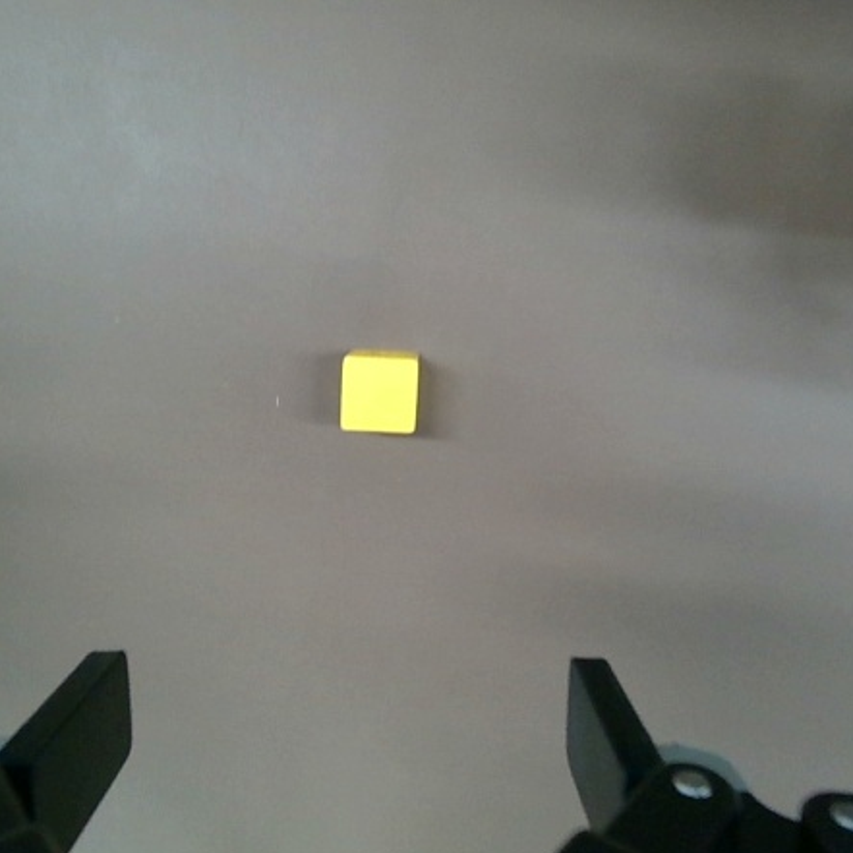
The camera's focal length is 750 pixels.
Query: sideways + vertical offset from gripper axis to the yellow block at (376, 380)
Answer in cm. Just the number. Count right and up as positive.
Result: [-0.5, 3.7]
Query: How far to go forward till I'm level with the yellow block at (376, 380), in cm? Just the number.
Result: 33.2
